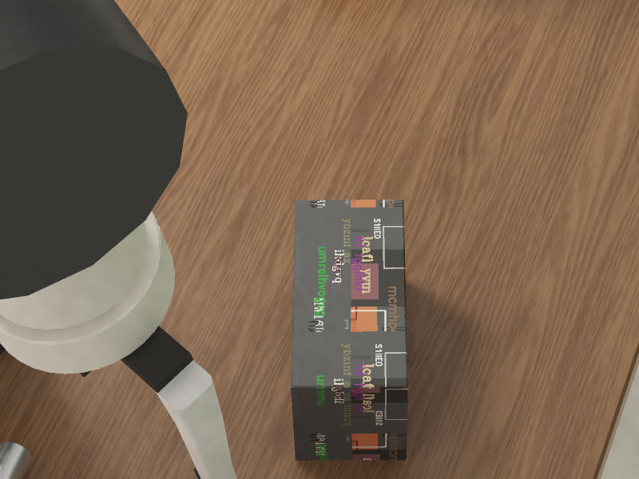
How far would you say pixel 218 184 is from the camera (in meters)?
1.148

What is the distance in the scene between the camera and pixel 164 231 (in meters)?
1.126

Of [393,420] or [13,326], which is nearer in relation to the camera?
[13,326]

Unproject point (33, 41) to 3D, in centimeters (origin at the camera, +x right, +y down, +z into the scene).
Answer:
(-8.1, -5.6, 52.7)

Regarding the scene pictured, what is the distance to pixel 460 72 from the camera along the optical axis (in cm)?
120.1

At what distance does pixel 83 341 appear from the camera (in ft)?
2.204

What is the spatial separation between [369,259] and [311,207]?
4.9 centimetres

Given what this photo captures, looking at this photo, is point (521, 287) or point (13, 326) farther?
point (521, 287)

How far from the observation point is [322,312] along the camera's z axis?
995mm

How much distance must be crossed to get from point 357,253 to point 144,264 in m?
0.347

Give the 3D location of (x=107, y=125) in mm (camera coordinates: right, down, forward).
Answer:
(-64, -34, 561)

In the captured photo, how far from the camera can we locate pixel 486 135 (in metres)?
1.167

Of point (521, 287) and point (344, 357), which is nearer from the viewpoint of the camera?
point (344, 357)

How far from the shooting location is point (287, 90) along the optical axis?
3.919ft

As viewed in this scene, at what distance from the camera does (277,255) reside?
111.2 cm

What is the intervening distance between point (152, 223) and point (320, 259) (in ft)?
1.091

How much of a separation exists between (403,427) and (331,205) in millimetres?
133
